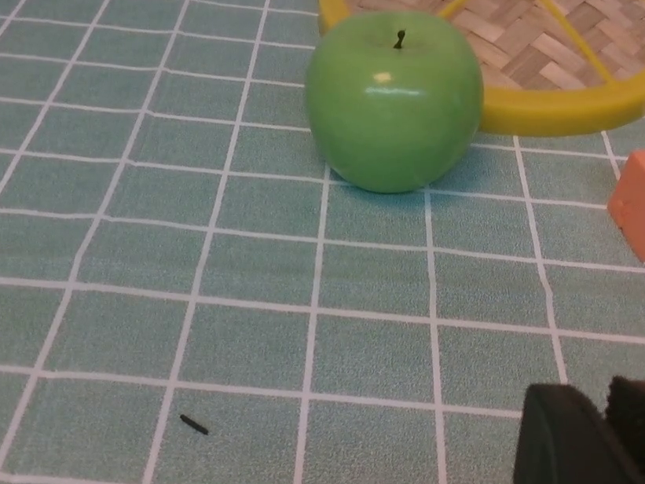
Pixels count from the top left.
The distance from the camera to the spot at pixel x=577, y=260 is 320 mm.
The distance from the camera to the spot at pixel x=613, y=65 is 398 mm.
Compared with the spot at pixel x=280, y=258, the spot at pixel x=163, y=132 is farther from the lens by 53 mm.
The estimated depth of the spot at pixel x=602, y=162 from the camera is 372 mm.
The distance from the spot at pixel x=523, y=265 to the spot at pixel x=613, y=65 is 155 mm.
